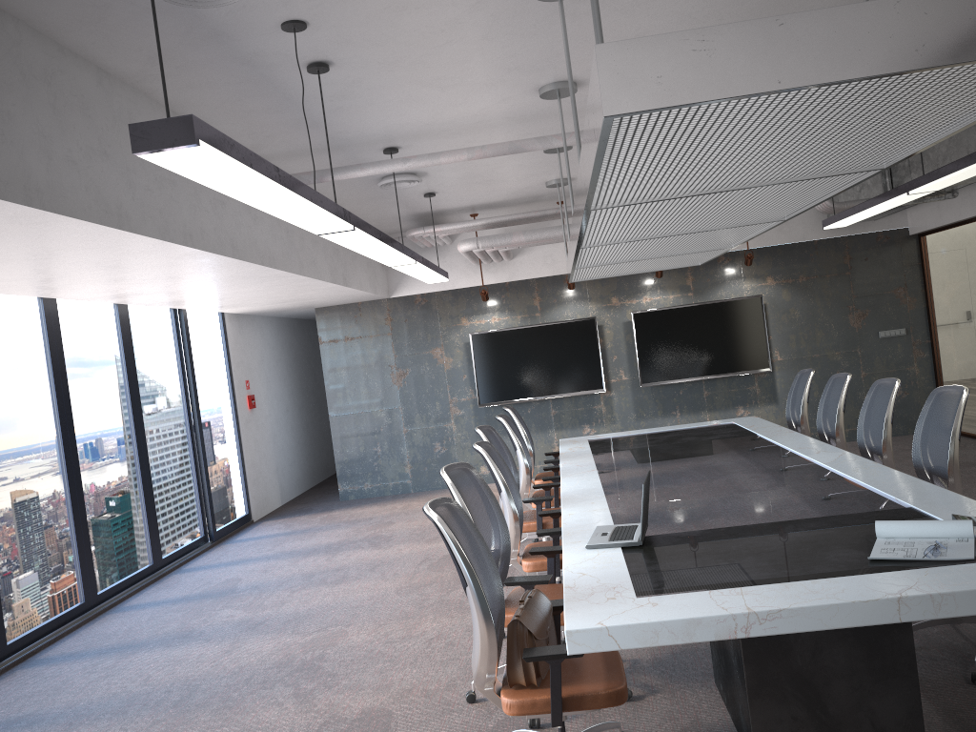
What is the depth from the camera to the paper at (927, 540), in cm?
325.4
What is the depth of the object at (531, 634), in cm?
327.3
